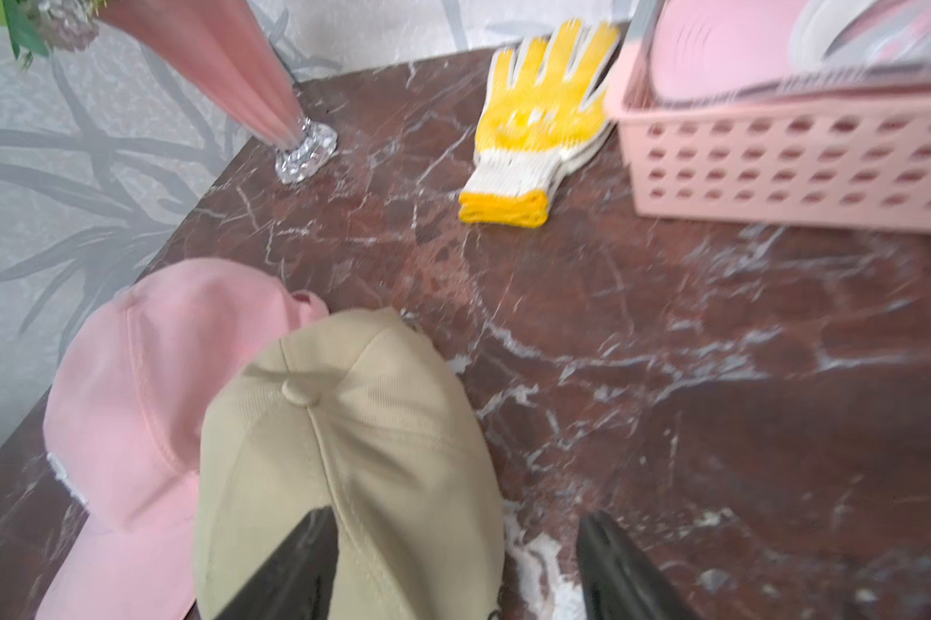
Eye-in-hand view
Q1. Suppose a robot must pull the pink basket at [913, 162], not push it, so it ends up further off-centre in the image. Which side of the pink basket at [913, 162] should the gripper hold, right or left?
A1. right

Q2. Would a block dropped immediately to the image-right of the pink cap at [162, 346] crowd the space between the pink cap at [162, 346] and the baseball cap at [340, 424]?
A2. yes

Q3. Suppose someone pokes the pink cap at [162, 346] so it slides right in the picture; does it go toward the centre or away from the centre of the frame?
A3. toward the centre

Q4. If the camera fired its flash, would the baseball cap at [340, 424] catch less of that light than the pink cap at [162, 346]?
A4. no

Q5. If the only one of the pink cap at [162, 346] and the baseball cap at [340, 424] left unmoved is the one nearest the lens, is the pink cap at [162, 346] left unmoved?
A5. no

